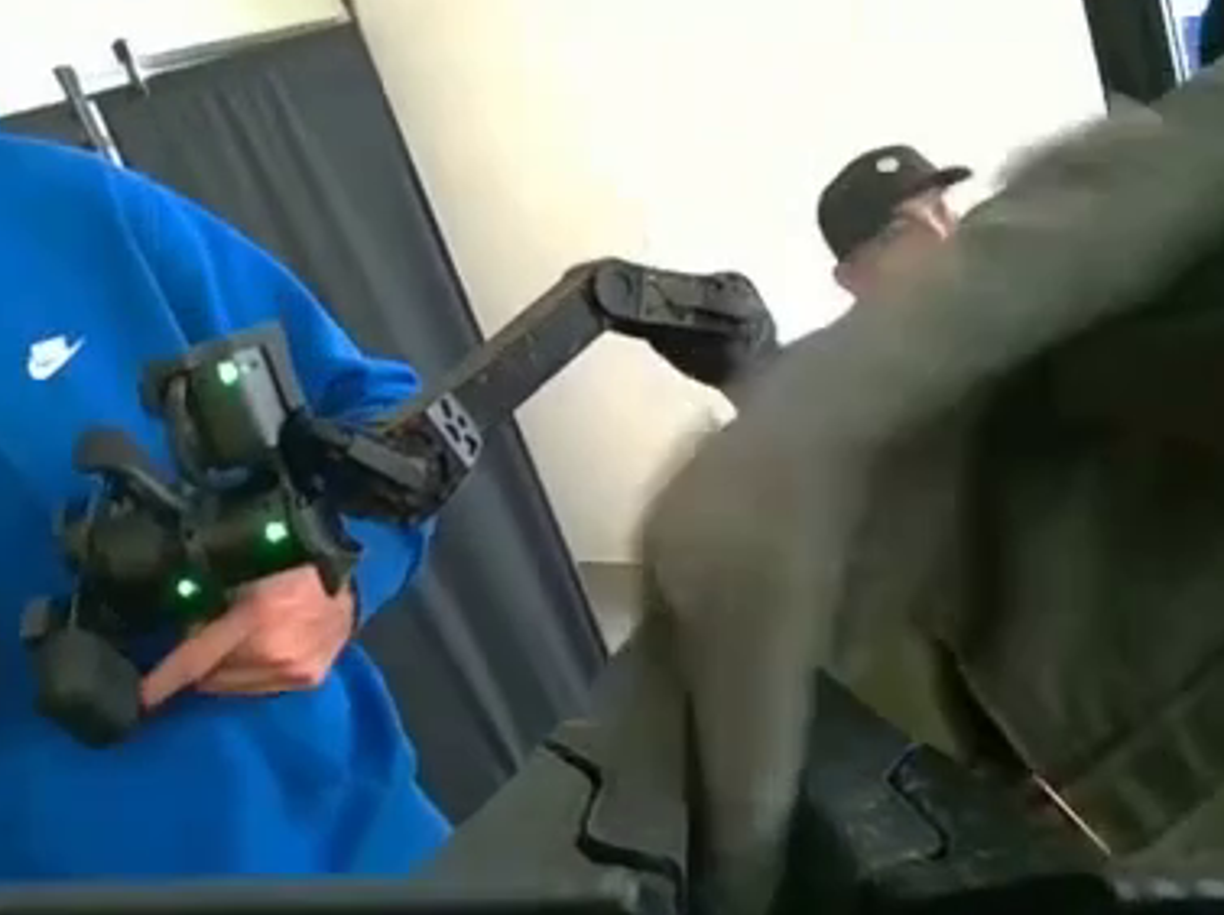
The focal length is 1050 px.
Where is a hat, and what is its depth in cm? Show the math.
Pixel: (891, 173)
Endpoints: (821, 226), (925, 159)
Apparent size = sqrt((925 - 821)^2 + (226 - 159)^2) = 124 px
Physical size ≈ 15.9 cm
Depth = focal length * physical size / apparent size = 1050 * 15.9 / 124 = 134.6 cm
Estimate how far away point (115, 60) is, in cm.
185.1
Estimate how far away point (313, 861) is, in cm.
73.0
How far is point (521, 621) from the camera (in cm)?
234.6
